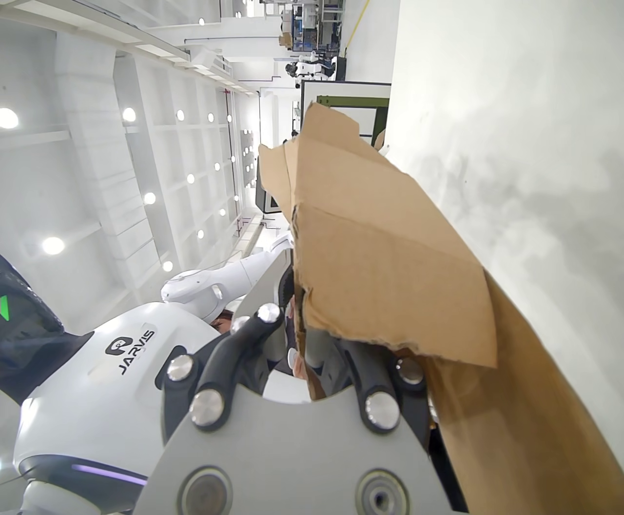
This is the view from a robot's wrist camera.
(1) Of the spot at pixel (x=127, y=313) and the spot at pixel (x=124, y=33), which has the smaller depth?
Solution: spot at pixel (x=127, y=313)
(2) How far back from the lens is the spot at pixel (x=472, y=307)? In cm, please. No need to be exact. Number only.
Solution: 9
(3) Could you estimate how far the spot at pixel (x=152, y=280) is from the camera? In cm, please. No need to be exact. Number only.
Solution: 493
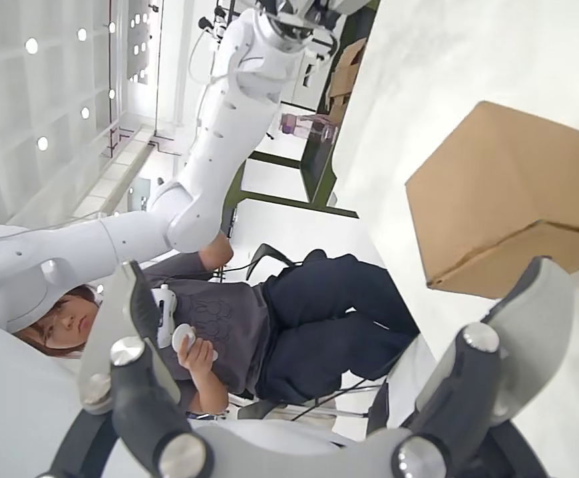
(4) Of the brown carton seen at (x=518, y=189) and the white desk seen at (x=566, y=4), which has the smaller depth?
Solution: brown carton
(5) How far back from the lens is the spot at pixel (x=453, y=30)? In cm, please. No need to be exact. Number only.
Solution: 31
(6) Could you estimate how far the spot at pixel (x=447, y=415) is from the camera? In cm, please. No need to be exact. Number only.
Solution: 6
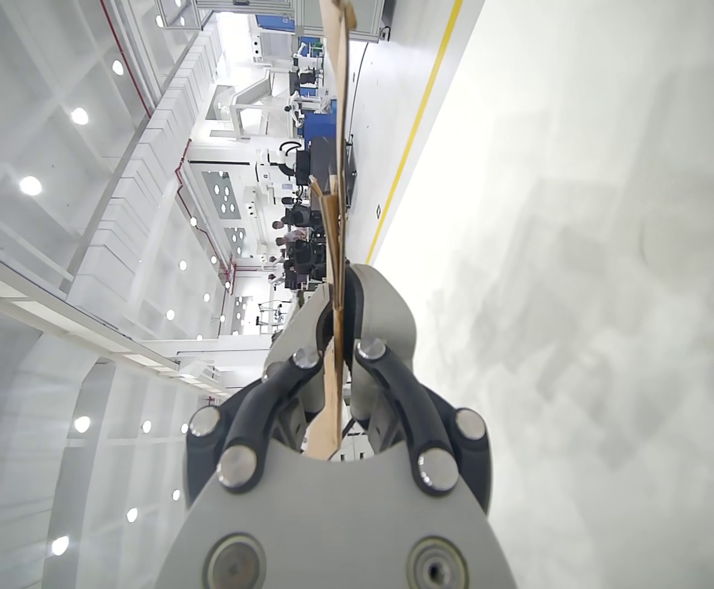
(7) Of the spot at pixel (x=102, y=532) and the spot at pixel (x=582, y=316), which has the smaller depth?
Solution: spot at pixel (x=582, y=316)
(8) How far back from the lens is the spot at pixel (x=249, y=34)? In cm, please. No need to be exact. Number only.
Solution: 642
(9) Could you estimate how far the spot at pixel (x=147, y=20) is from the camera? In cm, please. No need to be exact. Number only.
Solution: 452
